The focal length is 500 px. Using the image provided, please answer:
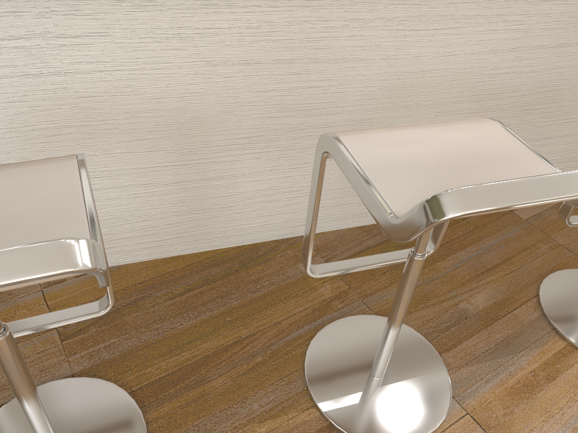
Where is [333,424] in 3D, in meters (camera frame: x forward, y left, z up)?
(1.30, -0.12, -0.54)

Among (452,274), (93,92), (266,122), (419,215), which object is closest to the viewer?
(419,215)

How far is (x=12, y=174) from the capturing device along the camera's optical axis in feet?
2.68

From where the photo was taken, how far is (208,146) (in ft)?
4.91

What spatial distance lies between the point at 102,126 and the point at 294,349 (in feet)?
2.73

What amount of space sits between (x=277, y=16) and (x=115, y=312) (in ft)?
3.23

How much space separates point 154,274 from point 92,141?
501mm

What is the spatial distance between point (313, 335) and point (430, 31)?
0.98m

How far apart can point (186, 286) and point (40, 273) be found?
112 centimetres

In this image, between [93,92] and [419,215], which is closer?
[419,215]

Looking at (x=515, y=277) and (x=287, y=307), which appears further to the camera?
(x=515, y=277)

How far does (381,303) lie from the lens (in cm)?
164

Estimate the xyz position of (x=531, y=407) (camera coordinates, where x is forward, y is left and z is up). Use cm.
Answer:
(139, -68, -53)

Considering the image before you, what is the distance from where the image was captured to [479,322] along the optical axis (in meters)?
1.62

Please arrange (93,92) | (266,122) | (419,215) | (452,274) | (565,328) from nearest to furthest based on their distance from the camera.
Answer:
(419,215) < (93,92) < (266,122) < (565,328) < (452,274)

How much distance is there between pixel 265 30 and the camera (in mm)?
1325

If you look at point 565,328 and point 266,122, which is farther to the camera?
point 565,328

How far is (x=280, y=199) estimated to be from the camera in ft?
5.66

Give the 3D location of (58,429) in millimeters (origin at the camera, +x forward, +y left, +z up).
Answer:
(1232, 566, -526)

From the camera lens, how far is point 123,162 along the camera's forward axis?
4.73 feet

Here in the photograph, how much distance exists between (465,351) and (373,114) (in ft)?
2.60

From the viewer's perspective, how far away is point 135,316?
5.01ft

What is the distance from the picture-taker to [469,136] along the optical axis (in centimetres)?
103
